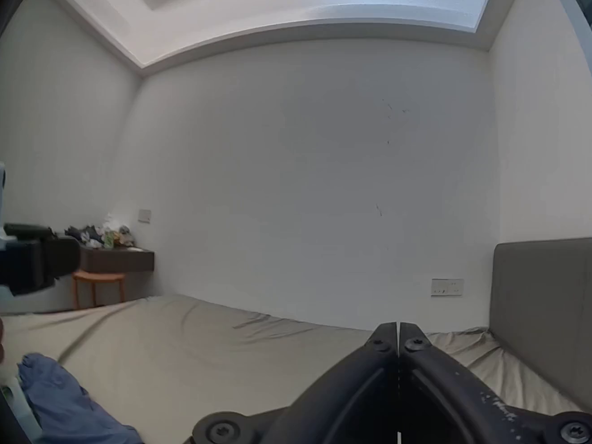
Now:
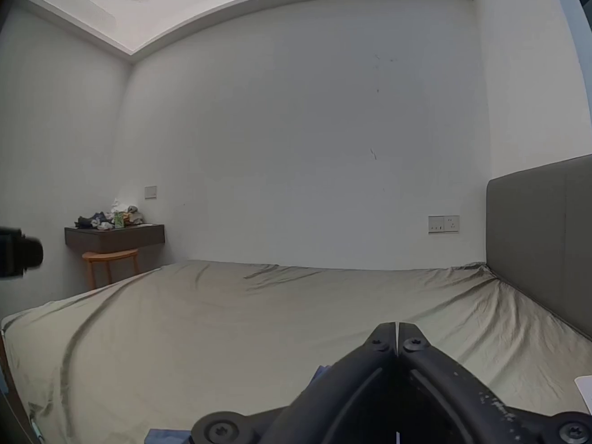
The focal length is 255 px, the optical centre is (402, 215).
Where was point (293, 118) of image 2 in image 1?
[297, 163]
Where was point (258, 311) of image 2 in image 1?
[248, 373]
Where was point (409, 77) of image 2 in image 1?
[421, 131]
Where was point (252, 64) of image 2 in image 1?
[261, 99]
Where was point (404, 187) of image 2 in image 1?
[408, 246]
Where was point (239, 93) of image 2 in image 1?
[244, 127]
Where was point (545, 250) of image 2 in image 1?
[557, 328]
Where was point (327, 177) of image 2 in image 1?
[328, 229]
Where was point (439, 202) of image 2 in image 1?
[444, 264]
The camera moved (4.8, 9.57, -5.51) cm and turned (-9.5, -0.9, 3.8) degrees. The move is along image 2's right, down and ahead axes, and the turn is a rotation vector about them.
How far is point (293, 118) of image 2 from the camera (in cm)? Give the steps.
Match in image 1: (297, 163)
Lens distortion: too large to triangulate
Depth by eye ~ 136.3 cm
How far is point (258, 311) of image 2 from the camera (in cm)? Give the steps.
Match in image 1: (248, 373)
Lens distortion: too large to triangulate
Depth by eye ~ 76.4 cm
